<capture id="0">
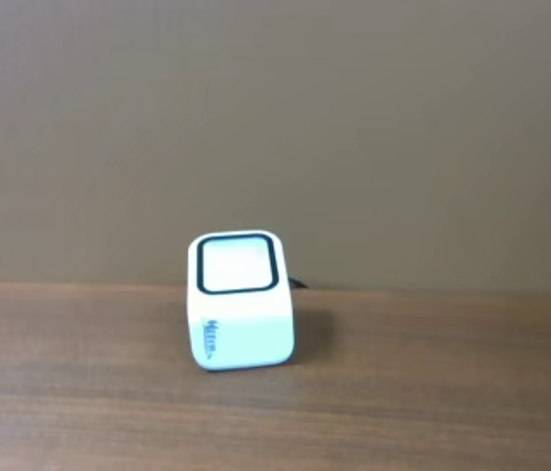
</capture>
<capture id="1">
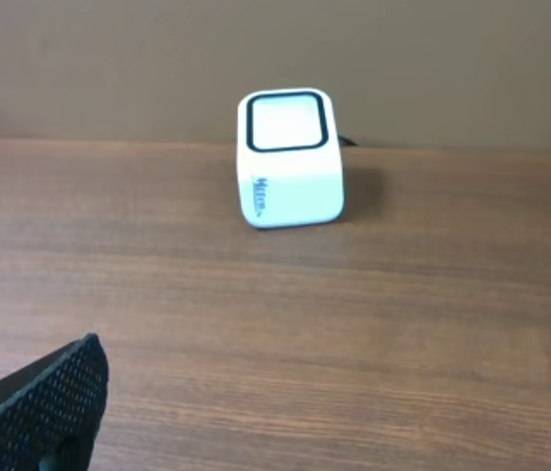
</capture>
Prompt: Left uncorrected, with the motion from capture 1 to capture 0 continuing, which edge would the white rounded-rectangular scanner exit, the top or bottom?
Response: Bottom

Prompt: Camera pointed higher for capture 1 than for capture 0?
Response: No

